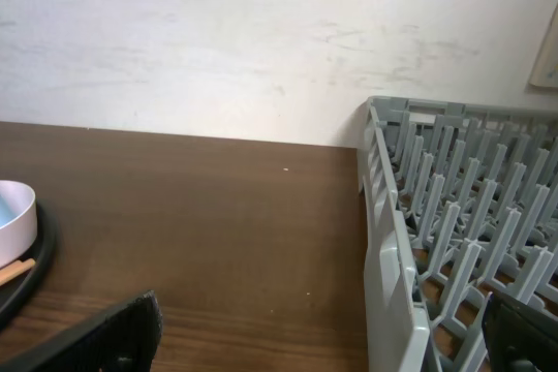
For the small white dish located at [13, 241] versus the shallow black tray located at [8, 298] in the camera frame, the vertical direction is up.
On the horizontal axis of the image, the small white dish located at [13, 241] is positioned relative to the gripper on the left.
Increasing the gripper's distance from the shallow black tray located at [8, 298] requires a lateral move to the right.
